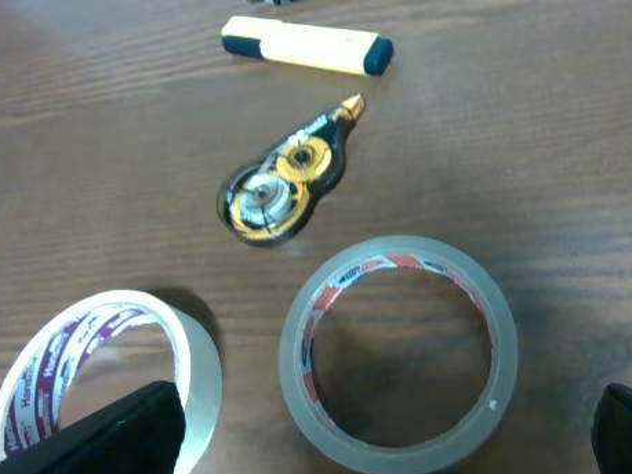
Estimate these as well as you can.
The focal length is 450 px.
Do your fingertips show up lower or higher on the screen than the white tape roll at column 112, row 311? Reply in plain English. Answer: The fingertips are lower in the photo.
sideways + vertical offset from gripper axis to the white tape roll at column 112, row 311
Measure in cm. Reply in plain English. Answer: Aligning the claw with the white tape roll at column 112, row 311 in the gripper frame takes 12 cm left and 4 cm down.
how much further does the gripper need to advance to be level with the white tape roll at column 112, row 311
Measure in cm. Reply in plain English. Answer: Projected onto the approach axis, the distance from the fingertips to the white tape roll at column 112, row 311 comes to 10 cm.
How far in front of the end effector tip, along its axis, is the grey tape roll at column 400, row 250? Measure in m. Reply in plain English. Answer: Depth-wise, along the approach, the grey tape roll at column 400, row 250 lies in front of the fingers by 0.10 m.
